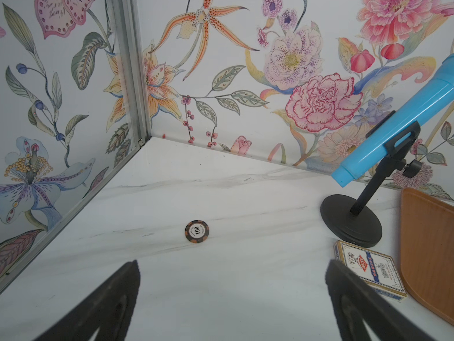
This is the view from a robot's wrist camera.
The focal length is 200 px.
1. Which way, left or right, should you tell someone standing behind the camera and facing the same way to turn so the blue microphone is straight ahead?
right
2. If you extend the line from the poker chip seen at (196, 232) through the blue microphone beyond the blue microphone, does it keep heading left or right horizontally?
right
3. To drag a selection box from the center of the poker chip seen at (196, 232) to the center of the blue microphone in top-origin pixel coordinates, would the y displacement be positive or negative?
negative
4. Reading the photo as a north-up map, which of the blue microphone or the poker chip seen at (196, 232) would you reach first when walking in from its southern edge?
the poker chip
